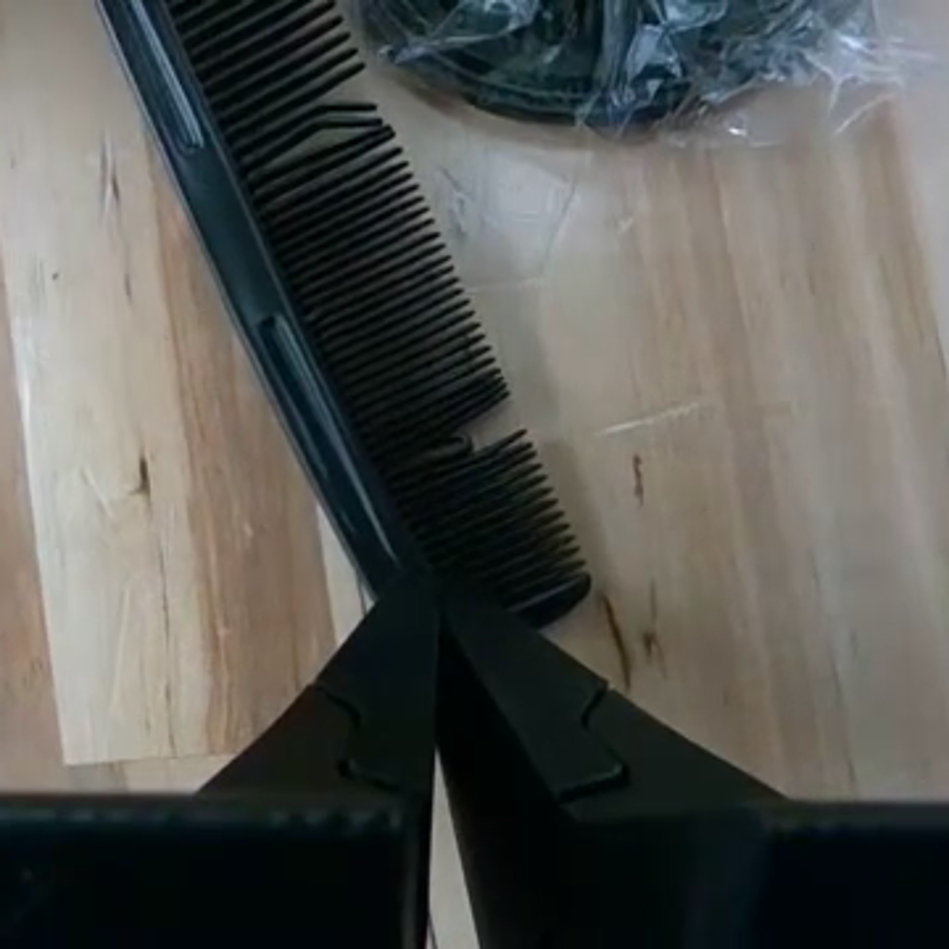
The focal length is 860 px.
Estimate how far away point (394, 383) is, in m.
0.102
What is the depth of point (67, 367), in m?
0.113
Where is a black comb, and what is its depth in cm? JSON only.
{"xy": [322, 238], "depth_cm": 10.3}
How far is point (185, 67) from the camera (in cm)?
10.0
